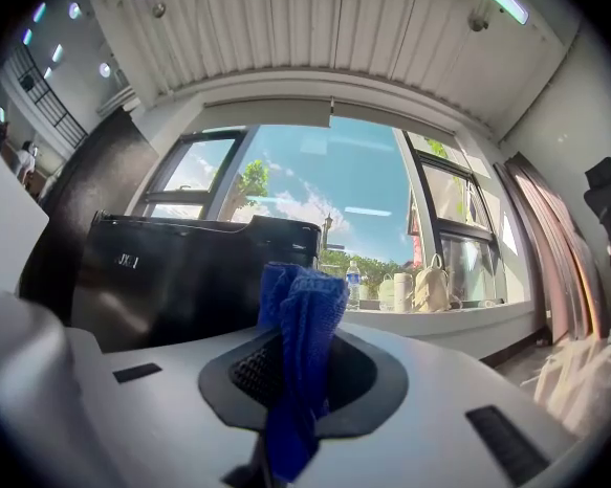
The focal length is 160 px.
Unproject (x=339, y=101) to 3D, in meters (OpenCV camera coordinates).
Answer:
(0.402, -1.720, 1.485)

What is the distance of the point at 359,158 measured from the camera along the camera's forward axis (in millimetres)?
1507

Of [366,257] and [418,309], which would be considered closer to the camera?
[418,309]

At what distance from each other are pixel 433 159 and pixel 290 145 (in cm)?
156.6

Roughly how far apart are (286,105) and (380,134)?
3.976 ft

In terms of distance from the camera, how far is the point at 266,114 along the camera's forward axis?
1.39 meters

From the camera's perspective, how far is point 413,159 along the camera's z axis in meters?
1.23

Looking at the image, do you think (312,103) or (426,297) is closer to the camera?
(426,297)

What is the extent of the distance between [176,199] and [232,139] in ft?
2.76

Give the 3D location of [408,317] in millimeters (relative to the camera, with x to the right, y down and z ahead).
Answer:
(430, 312, 562)

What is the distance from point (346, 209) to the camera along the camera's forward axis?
1.29 m

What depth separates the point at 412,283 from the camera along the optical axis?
65.5cm

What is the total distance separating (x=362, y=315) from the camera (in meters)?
0.57

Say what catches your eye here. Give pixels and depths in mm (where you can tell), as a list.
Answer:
- white sill (439, 317): 552 mm
- cloth (300, 348)

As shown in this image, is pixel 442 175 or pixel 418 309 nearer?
pixel 418 309

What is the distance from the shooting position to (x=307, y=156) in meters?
1.46

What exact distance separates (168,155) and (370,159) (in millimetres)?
2249

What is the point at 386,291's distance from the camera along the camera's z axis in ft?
3.76
